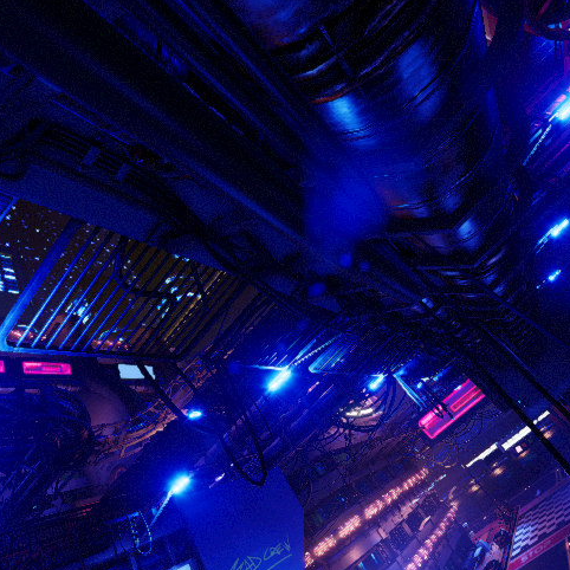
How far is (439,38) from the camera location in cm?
252

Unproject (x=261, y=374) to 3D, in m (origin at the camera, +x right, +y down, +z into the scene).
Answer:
(-1.39, 5.72, 23.71)

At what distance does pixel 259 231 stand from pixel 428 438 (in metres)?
49.8

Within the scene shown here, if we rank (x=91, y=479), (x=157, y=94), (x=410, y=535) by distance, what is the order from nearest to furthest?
(x=157, y=94) < (x=410, y=535) < (x=91, y=479)

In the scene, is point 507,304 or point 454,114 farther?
point 454,114

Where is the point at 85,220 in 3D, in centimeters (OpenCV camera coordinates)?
(-201, -64, 405)

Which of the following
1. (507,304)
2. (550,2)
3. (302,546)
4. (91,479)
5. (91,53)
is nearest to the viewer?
(91,53)

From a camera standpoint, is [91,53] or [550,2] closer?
[91,53]

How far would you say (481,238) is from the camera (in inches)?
207

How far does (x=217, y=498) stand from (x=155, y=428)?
17.2 meters

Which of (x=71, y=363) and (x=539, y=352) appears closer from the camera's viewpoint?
(x=539, y=352)

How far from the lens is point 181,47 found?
1997 millimetres

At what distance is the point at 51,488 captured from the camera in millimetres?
45959

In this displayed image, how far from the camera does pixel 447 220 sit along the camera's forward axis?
421 cm

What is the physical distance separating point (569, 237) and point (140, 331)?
6892cm

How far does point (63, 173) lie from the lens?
12.0ft

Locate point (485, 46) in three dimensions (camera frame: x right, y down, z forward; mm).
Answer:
(1602, -1880, 3042)

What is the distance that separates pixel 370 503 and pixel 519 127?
32.2 metres

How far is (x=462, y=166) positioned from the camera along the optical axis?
3.68m

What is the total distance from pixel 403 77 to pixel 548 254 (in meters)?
33.0

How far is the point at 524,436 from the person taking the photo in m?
29.2

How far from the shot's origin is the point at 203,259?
526cm

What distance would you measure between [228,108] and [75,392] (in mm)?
61102
